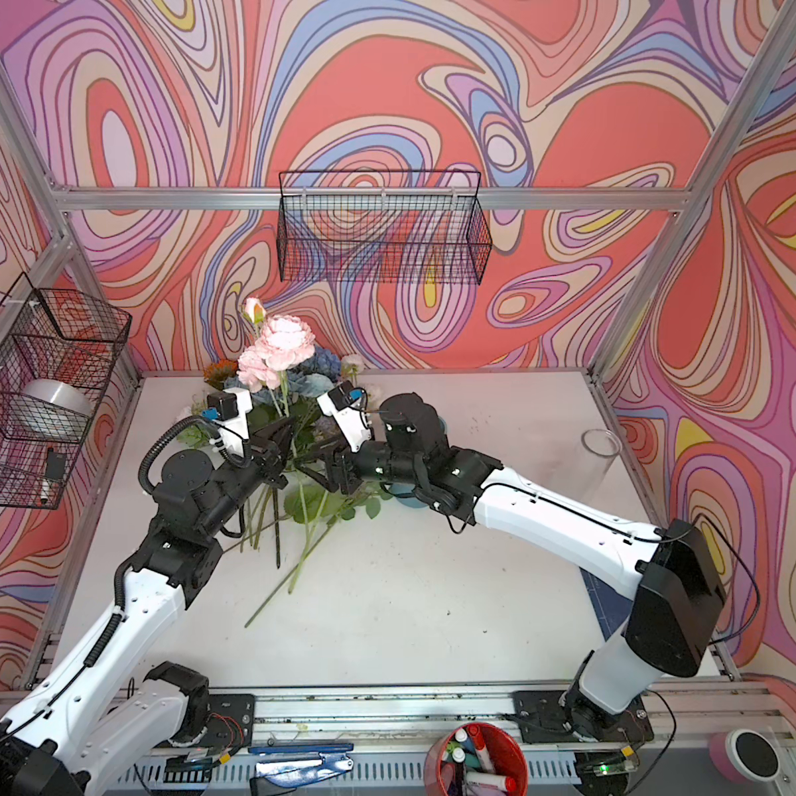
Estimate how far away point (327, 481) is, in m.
0.681
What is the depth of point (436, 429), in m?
0.596
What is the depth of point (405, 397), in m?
0.618
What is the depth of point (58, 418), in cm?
72.9
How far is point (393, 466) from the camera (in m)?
0.644
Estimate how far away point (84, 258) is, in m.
1.006
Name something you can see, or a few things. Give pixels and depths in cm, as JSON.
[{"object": "silver tape roll", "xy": [63, 410], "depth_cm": 71.2}]
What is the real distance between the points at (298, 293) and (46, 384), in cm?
56.0
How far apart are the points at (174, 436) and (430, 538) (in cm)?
60.6
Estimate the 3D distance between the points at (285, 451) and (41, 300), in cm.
53.6
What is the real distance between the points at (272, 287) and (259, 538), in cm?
55.4
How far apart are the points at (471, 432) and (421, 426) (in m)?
0.594
